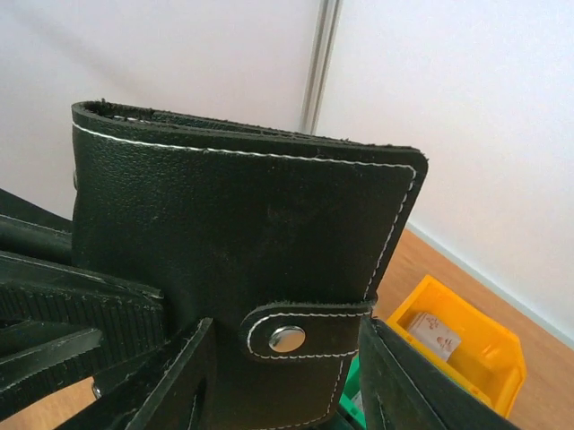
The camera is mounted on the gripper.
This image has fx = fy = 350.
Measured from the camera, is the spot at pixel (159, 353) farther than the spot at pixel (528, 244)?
No

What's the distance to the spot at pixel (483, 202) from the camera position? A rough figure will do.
0.60 m

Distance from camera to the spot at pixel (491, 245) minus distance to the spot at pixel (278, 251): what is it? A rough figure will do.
0.54 m

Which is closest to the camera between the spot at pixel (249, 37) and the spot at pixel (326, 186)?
The spot at pixel (326, 186)

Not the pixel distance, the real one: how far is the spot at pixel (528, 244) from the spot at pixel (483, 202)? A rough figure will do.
0.10 m

